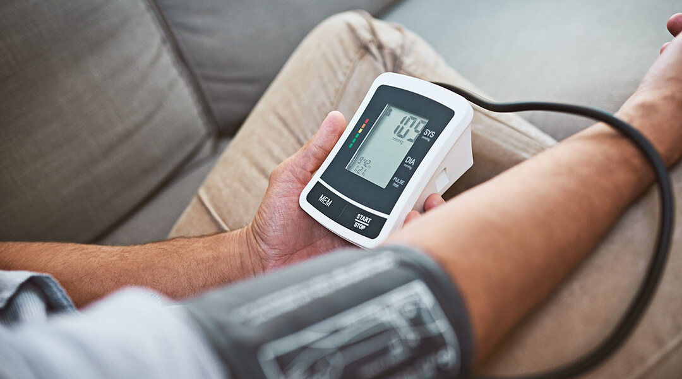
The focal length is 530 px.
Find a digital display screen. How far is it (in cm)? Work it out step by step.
Pixel: (386, 145)
Edges: (363, 177), (410, 113)
Span in pixels = √((410 − 363)² + (177 − 113)²) = 79 px
True span ≈ 6.2 cm
Distance from the camera = focal length × true span ÷ span in pixels = 530 × 6.2 ÷ 79 = 41.6 cm
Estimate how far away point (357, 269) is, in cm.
25.8
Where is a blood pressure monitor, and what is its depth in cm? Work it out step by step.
Pixel: (390, 158)
Edges: (326, 227), (453, 93)
Span in pixels = √((453 − 326)² + (227 − 93)²) = 185 px
True span ≈ 14.0 cm
Distance from the camera = focal length × true span ÷ span in pixels = 530 × 14.0 ÷ 185 = 40.1 cm
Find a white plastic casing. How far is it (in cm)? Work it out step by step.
Pixel: (427, 172)
Edges: (335, 233), (466, 101)
Span in pixels = √((466 − 335)² + (233 − 101)²) = 186 px
True span ≈ 13.6 cm
Distance from the camera = focal length × true span ÷ span in pixels = 530 × 13.6 ÷ 186 = 38.8 cm
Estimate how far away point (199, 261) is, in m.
0.453
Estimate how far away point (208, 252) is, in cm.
45.7
